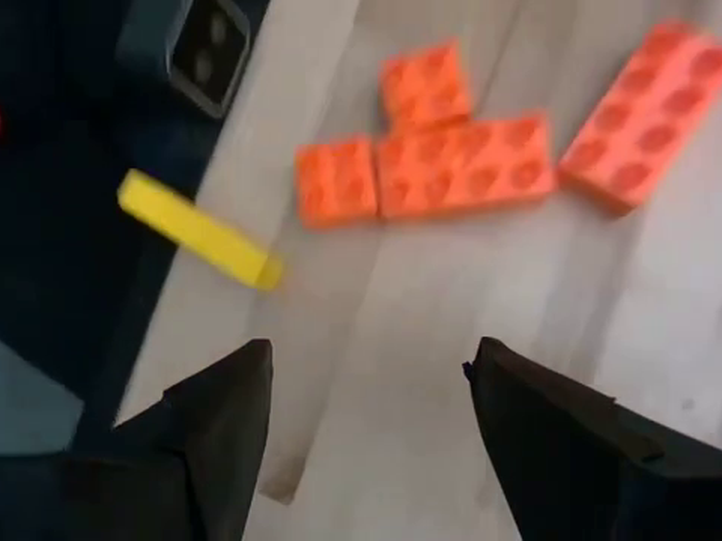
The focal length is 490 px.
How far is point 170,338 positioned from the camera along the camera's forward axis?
0.221 meters

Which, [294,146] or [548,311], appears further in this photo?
[294,146]

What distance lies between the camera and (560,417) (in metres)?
0.074

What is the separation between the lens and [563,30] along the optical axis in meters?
0.206

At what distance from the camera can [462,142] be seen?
18.8 centimetres

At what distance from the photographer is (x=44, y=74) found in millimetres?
253

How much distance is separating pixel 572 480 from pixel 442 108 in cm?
15.1

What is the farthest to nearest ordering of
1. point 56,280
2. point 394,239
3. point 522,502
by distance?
point 56,280 → point 394,239 → point 522,502

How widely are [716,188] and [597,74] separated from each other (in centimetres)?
6.3

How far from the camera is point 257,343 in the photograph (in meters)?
0.101

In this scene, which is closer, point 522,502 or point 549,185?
point 522,502

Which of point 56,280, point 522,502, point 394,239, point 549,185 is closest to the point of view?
point 522,502

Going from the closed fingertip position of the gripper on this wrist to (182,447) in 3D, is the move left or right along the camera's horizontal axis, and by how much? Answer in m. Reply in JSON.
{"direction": "left", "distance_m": 0.025}

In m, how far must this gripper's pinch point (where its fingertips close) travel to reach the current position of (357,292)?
0.099

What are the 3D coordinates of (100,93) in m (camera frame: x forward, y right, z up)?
(0.243, -0.135, 0.092)

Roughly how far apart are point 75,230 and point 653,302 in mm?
261

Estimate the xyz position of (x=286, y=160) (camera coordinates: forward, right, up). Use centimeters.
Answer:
(22.2, -3.4, 5.1)

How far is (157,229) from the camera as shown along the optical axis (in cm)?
22.9

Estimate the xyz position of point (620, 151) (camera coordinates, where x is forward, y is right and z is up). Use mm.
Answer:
(177, 91, 42)

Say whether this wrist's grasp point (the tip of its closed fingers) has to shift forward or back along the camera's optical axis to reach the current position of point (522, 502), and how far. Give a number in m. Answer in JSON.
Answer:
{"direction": "back", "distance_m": 0.024}

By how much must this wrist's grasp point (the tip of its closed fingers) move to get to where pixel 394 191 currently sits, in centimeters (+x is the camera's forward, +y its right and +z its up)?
(8.1, 0.9, 5.0)

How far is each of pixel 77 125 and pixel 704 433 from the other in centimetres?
30.8

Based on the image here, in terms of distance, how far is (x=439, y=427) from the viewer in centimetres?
19.5

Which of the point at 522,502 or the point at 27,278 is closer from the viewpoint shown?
the point at 522,502

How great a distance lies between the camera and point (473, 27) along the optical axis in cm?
21.4

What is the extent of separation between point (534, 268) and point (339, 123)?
104 millimetres
